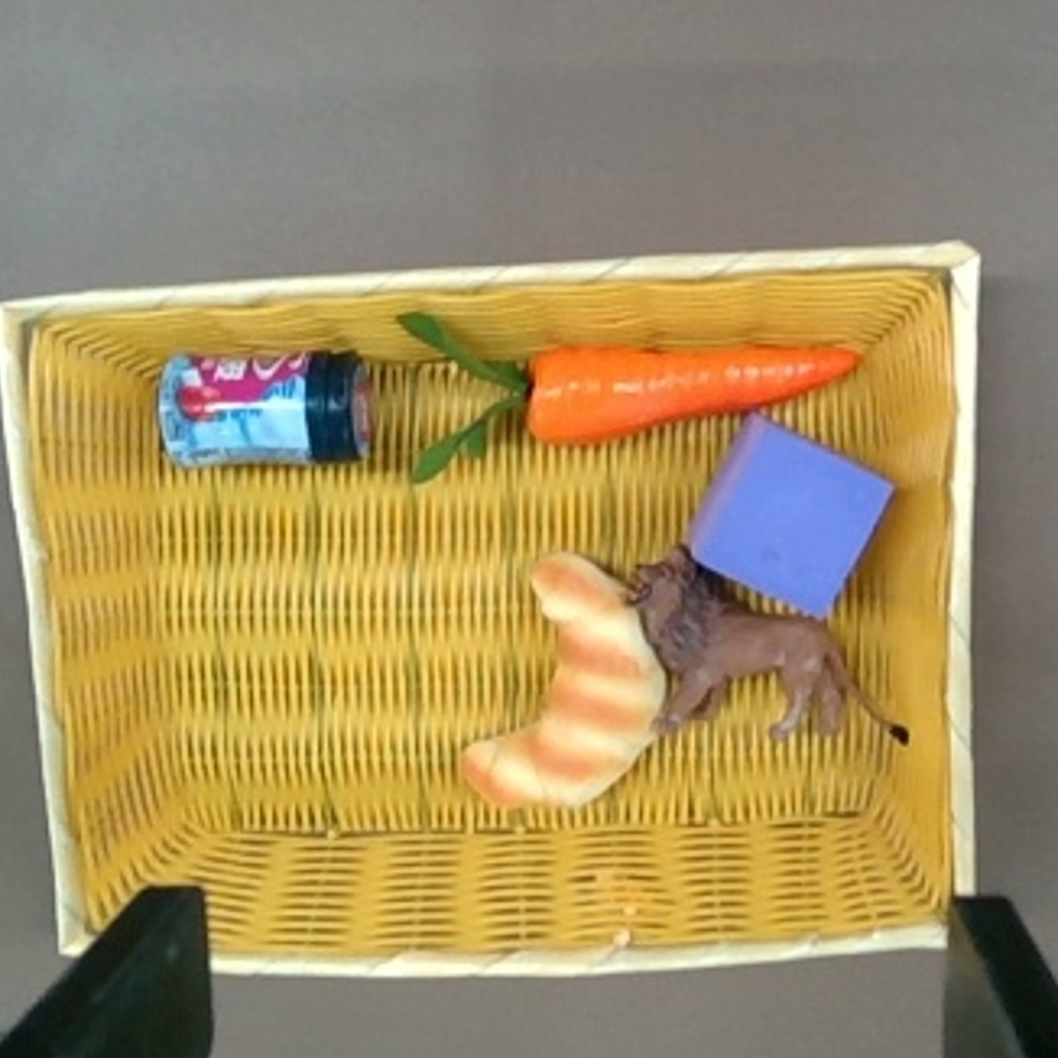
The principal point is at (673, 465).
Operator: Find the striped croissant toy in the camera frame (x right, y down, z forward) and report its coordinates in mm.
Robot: (-29, 102, 541)
